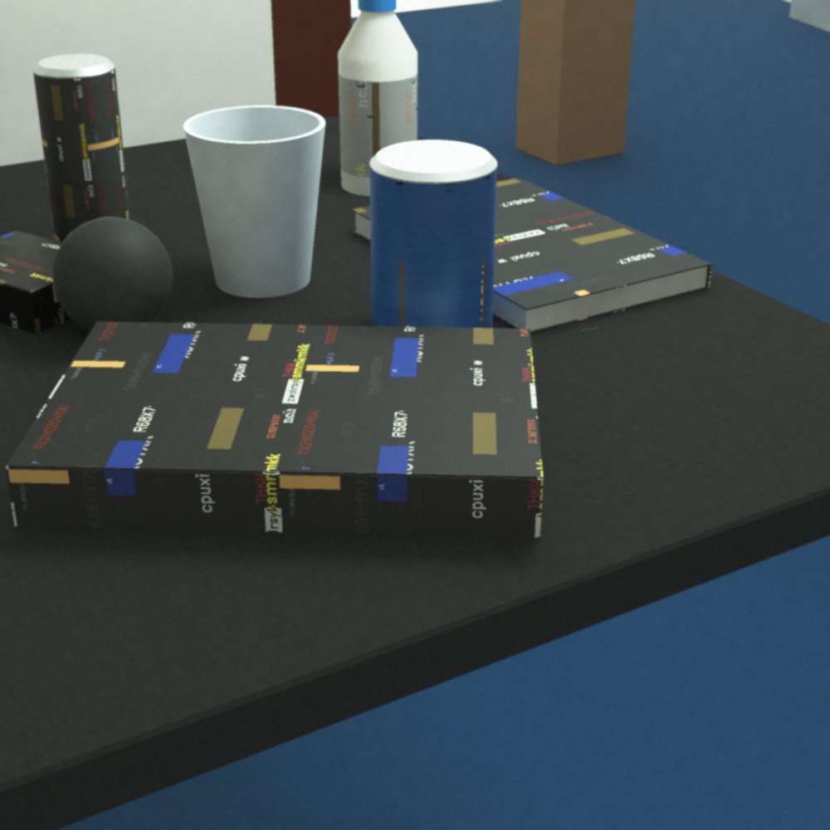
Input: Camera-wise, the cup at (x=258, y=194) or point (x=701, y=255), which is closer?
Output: cup at (x=258, y=194)
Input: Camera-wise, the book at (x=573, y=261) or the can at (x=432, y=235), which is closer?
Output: can
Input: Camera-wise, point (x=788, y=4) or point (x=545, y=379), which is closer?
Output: point (x=545, y=379)
